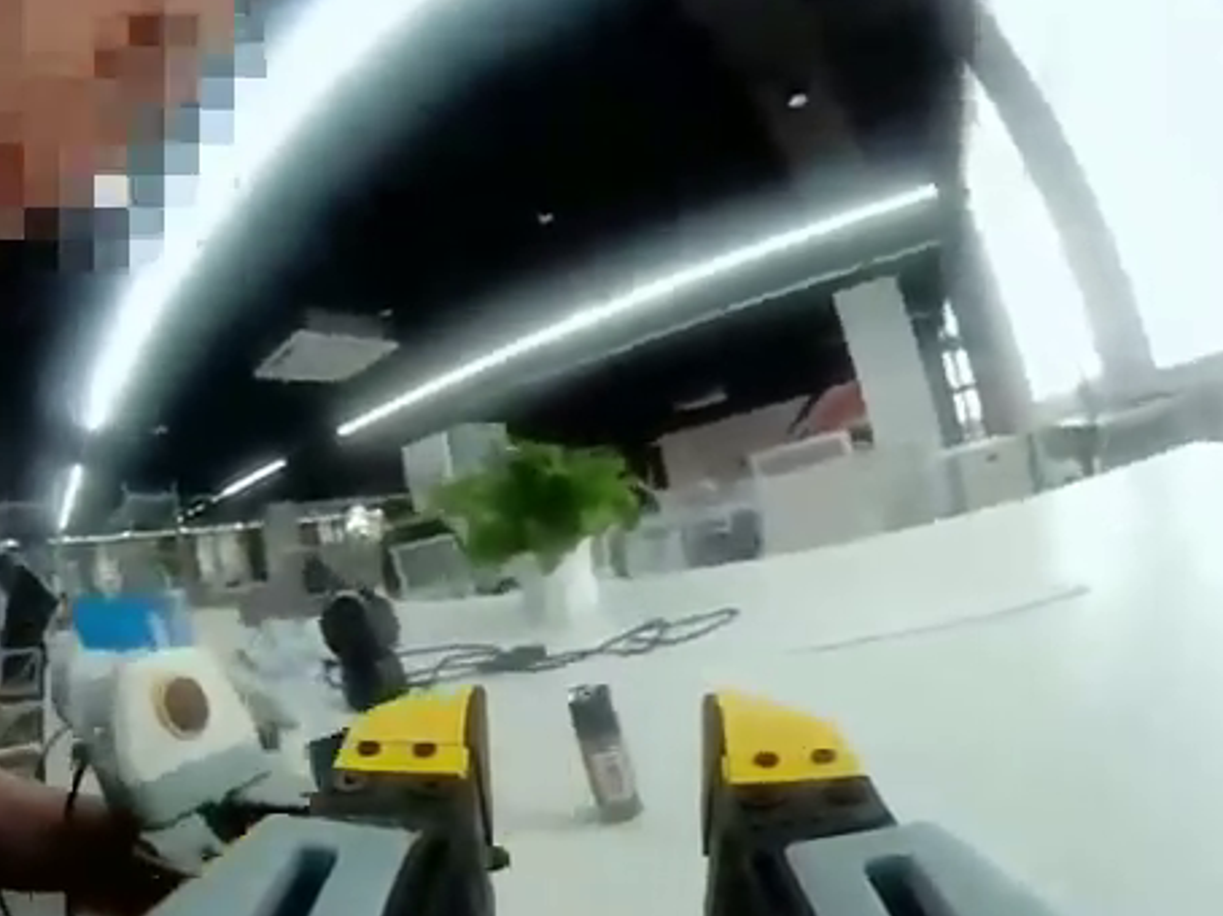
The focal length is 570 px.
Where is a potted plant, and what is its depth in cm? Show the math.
Pixel: (526, 513)
Edge pixels: (491, 567), (626, 469)
Apparent span = √((626 - 491)² + (567 - 469)²) = 167 px
True span ≈ 28.5 cm
Distance = focal length · true span / apparent span = 570 · 28.5 / 167 = 97.3 cm
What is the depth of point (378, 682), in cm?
55.1
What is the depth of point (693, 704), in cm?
42.1
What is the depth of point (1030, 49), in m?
1.43
